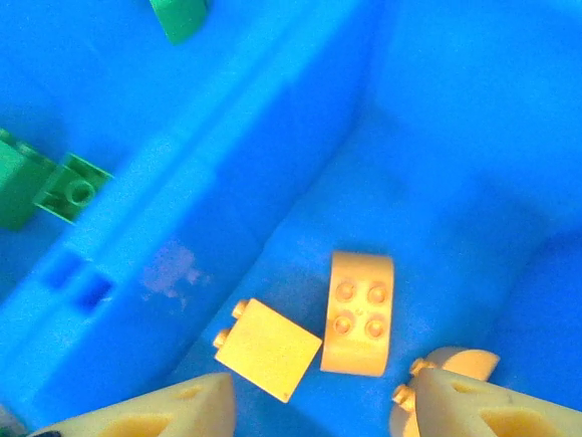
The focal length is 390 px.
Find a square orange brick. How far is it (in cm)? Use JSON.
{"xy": [268, 351], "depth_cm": 17.6}
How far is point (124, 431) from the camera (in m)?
0.071
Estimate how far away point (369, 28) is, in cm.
15.4
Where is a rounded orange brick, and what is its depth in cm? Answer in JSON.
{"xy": [358, 314], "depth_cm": 19.2}
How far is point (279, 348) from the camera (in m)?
0.177
